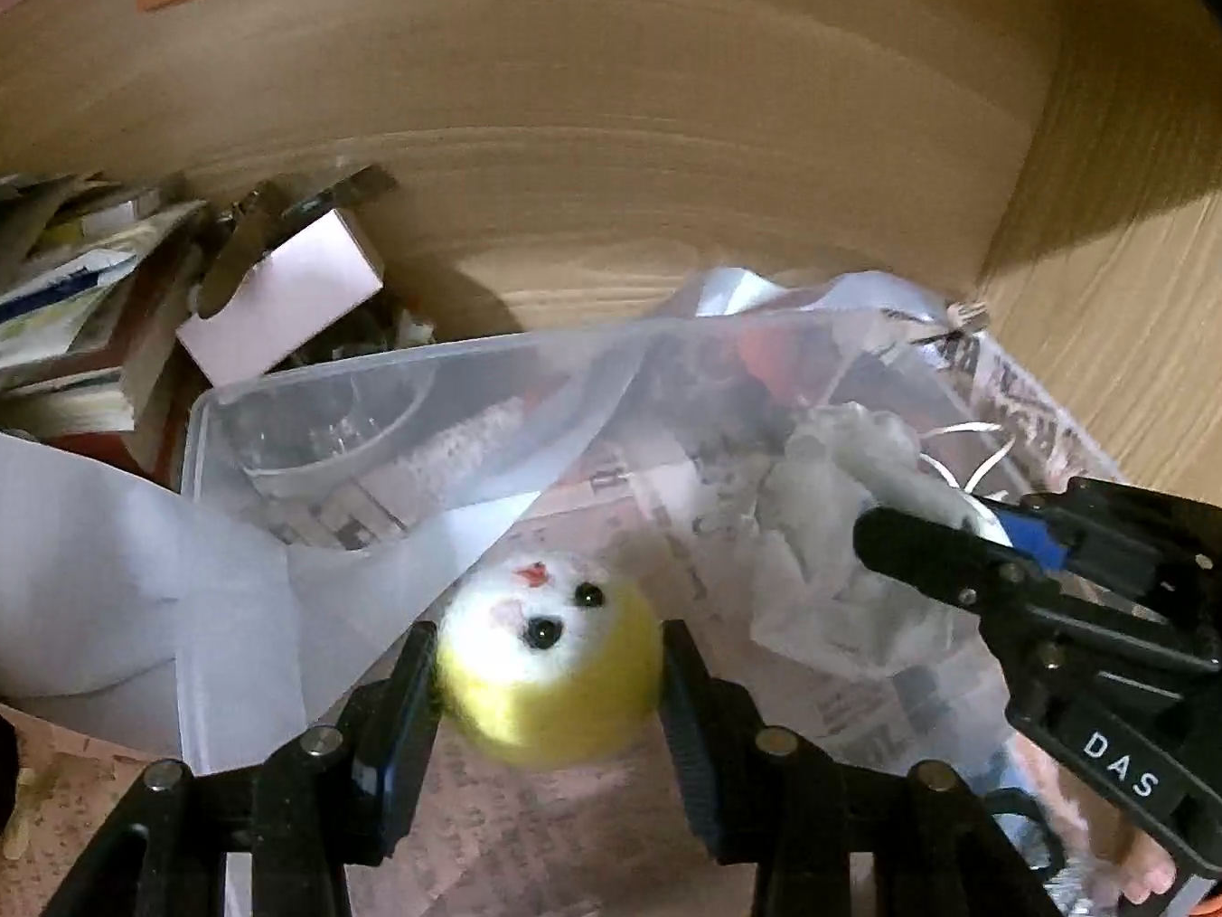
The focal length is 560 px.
What distance separates the small box from the camera?
Options: 163 millimetres | 527 millimetres | 293 millimetres
163 millimetres
Is the round yellow plush ball's width bigger than 80 millimetres?
Options: Yes | No
No
How far is the pouch from me, looking through this camera?
Options: 140 millimetres | 36 millimetres | 71 millimetres | 18 millimetres
140 millimetres
Tell me how far into the scene the round yellow plush ball sits, measured from the camera.
Options: 24 millimetres | 58 millimetres | 37 millimetres | 90 millimetres
90 millimetres
